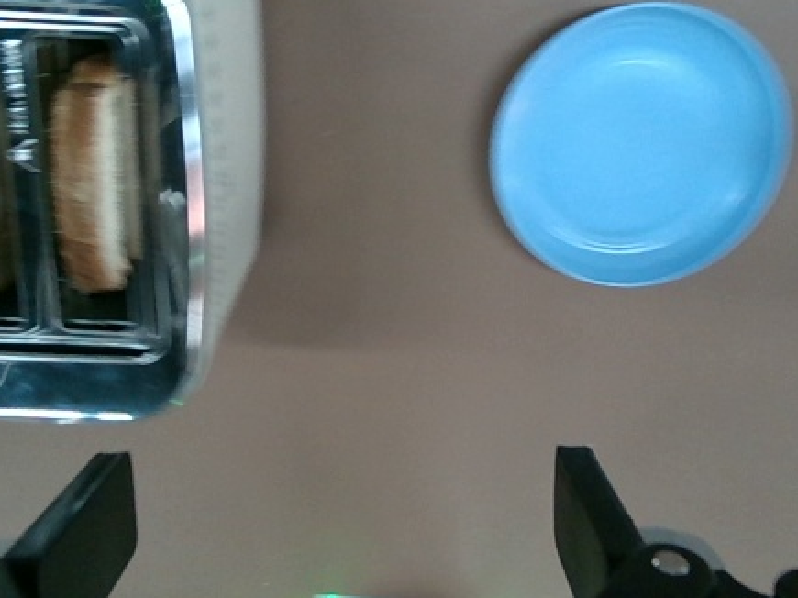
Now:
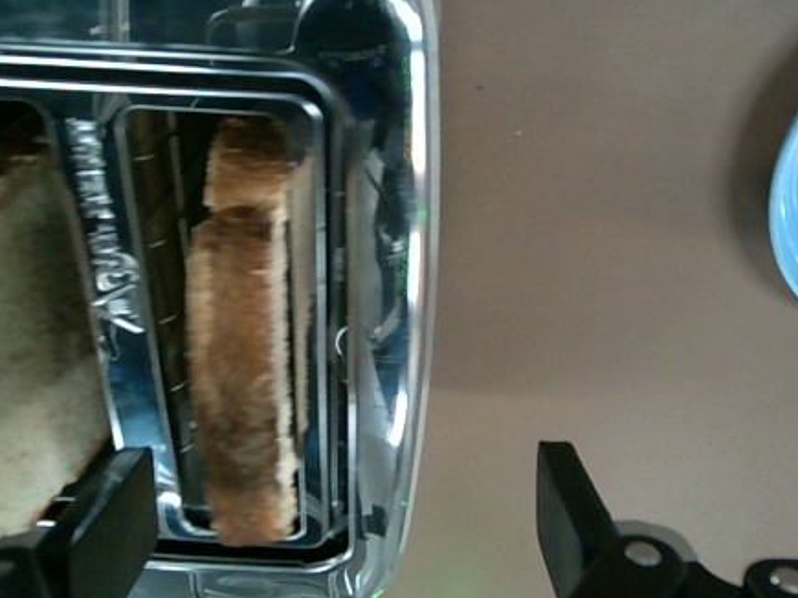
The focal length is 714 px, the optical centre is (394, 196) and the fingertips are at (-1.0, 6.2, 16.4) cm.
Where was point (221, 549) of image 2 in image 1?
[85, 348]
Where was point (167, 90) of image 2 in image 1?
[55, 27]
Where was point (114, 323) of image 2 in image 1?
[19, 165]
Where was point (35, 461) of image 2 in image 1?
out of view
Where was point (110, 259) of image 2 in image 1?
[20, 123]
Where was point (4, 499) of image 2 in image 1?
out of view
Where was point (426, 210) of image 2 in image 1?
[197, 102]
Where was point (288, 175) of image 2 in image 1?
[119, 79]
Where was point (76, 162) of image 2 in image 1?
[3, 65]
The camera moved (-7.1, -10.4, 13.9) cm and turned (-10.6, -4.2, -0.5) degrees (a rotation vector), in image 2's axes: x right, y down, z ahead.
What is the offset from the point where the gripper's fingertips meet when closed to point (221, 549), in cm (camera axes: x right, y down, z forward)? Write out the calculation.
In image 1: (85, 348)
Lens distortion: small
With the camera's turn undone = (85, 348) rotated by (10.6, 4.2, 0.5) degrees = (150, 209)
Shift in y = 209 − 549 = -340 px
Pixels from centre = 209 − 196 = 13 px
Depth = (focal length × move down − pixels from centre × move ahead) / shift = (714 × (-10.4) − 13 × 13.9) / (-340) = (-7425.6 − 180.7) / (-340) = -7606.3 / (-340) = 22.4 cm
Right of the camera = (x − centre x) × depth / focal length = (221 − 394) × 22.4 / 714 = -5.4 cm
Down from the camera = (y − centre y) × depth / focal length = (549 − 196) × 22.4 / 714 = 11.1 cm
From the fingertips = (right, down, depth) − fingertips = (-5.4, 11.1, 22.4) − (-1.0, 6.2, 16.4) = (-4.4, 4.9, 6.0) cm
Is that point where the fingertips would close? no
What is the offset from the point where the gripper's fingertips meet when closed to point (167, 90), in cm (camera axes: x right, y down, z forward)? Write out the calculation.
In image 1: (55, 27)
Lens distortion: small
With the camera's turn undone = (55, 27) rotated by (10.6, 4.2, 0.5) degrees = (100, -115)
Shift in y = -115 − 90 = -205 px
Pixels from centre = -115 − 196 = -311 px
Depth = (focal length × move down − pixels from centre × move ahead) / shift = (714 × (-10.4) − (-311) × 13.9) / (-205) = (-7425.6 − (-4322.9)) / (-205) = -3102.7 / (-205) = 15.1 cm
Right of the camera = (x − centre x) × depth / focal length = (167 − 394) × 15.1 / 714 = -4.8 cm
Down from the camera = (y − centre y) × depth / focal length = (90 − 196) × 15.1 / 714 = -2.2 cm
From the fingertips = (right, down, depth) − fingertips = (-4.8, -2.2, 15.1) − (-1.0, 6.2, 16.4) = (-3.8, -8.4, -1.3) cm
Is that point where the fingertips would close? no
